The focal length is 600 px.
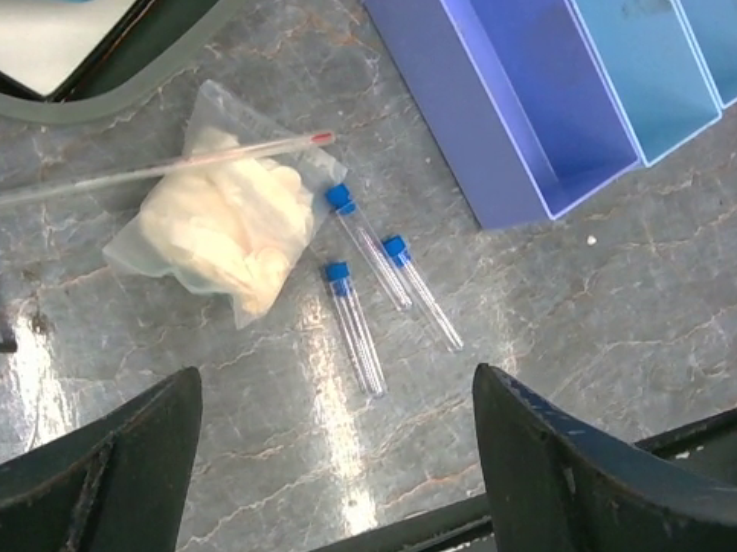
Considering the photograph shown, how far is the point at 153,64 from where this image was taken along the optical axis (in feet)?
0.863

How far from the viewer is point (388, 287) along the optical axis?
368 millimetres

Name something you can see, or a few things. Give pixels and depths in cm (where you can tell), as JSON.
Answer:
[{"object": "thin glass rod", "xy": [130, 176]}, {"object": "bag", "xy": [228, 221], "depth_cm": 30.5}]

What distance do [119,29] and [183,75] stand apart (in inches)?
1.71

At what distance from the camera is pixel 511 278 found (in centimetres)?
40.2

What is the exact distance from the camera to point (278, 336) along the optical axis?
1.121 ft

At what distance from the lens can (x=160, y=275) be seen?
29.1 cm

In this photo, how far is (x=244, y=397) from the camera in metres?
0.333

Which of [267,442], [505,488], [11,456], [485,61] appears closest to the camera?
[505,488]

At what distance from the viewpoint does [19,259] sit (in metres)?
0.294

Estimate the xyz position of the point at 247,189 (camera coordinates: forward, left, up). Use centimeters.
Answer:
(31.7, 6.4, 4.5)

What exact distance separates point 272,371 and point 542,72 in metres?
0.244

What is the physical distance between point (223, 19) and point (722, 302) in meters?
0.418

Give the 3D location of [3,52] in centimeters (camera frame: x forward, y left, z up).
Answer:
(26.5, 16.4, 10.1)

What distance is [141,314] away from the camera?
315 millimetres

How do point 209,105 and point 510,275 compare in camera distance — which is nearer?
point 209,105

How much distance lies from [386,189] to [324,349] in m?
0.105

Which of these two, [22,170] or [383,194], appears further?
[383,194]
